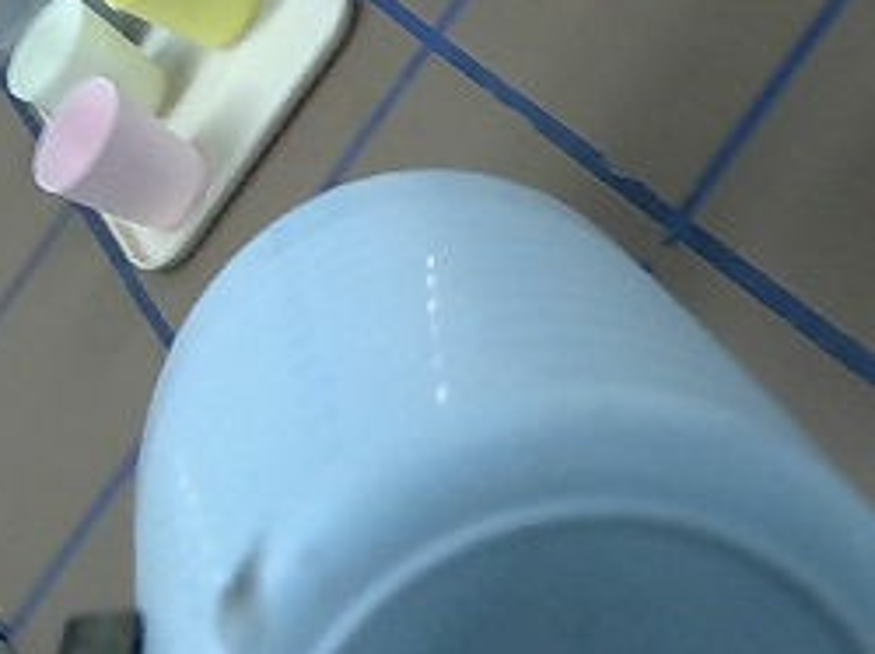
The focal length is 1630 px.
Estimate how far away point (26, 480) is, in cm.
101.4
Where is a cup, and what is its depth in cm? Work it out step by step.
Pixel: (110, 155)
Endpoints: (49, 120), (199, 195)
Apparent size = sqrt((199 - 49)**2 + (195 - 120)**2) = 168 px
Actual size ~ 10.4 cm
Distance = focal length * actual size / apparent size = 1630 * 10.4 / 168 = 100.9 cm
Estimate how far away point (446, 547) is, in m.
0.12
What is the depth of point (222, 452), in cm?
14.0
